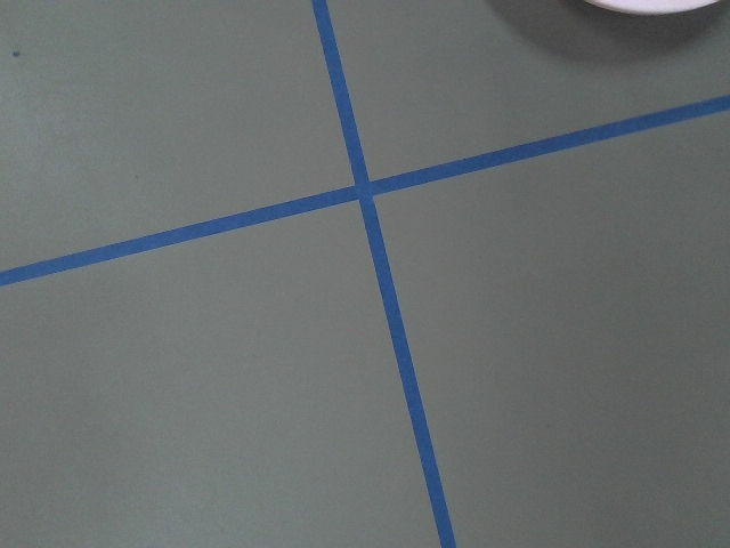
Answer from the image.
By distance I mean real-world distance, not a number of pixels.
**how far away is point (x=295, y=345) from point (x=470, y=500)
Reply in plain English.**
A string stretched from point (x=470, y=500) to point (x=295, y=345) would measure 163 mm.

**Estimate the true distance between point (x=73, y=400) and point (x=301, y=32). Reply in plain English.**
From point (x=73, y=400) to point (x=301, y=32) it is 309 mm.

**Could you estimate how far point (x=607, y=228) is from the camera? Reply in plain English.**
Looking through the camera, point (x=607, y=228) is about 367 mm away.

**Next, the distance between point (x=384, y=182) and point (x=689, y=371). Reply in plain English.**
From point (x=384, y=182) to point (x=689, y=371) it is 248 mm.

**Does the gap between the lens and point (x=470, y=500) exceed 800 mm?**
no

